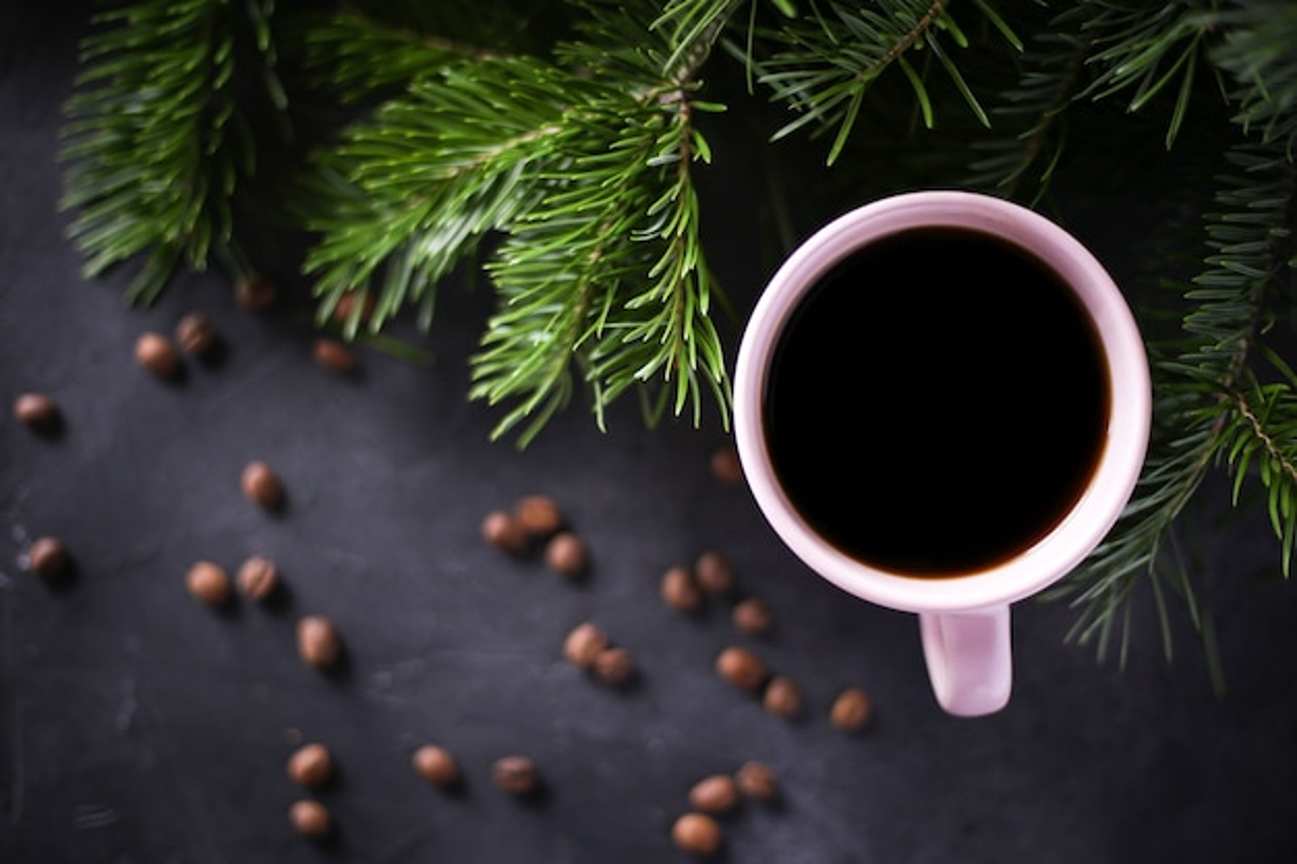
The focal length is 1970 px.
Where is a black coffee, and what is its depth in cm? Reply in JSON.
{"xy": [937, 402], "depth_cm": 43.1}
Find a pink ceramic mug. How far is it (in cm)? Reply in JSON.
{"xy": [1028, 568], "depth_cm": 41.0}
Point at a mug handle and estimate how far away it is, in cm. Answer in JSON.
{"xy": [968, 659], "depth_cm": 42.7}
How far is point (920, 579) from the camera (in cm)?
41.4
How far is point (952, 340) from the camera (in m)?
0.430
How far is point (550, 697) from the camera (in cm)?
53.6
